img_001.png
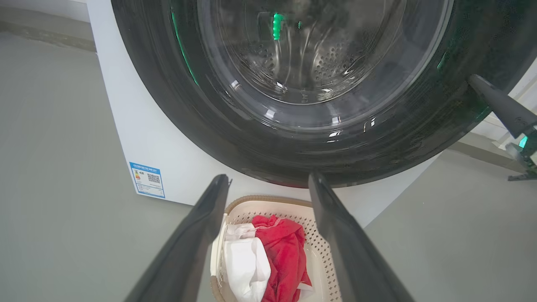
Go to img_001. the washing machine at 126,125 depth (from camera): 38 centimetres.
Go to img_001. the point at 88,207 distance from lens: 47 centimetres.
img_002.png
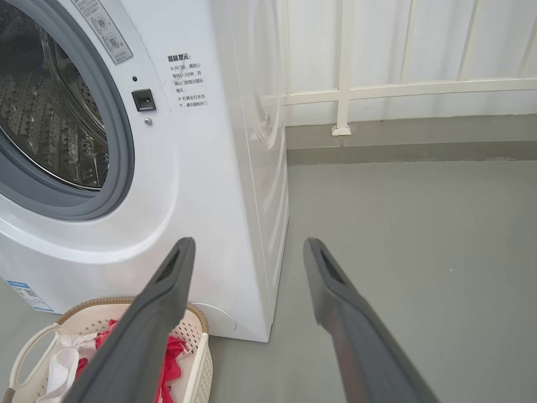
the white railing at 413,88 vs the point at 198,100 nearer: The point at 198,100.
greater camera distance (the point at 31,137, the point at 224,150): The point at 31,137.
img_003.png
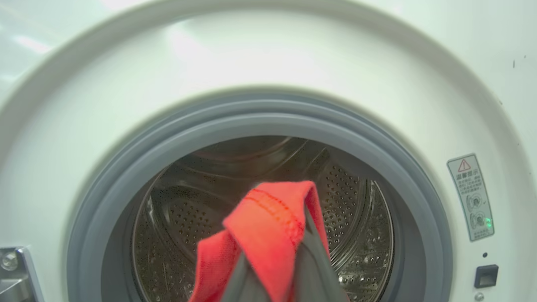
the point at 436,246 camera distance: 18 centimetres.
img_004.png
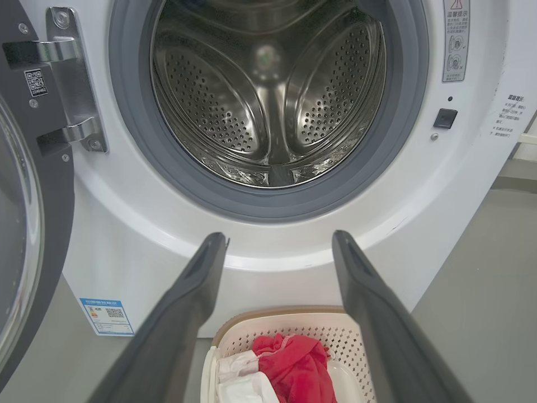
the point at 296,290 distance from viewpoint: 44 centimetres.
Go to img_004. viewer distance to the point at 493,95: 27 centimetres.
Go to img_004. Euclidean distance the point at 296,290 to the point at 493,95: 36 centimetres.
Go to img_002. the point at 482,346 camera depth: 49 centimetres.
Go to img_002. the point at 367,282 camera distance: 63 centimetres.
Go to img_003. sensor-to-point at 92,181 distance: 17 centimetres.
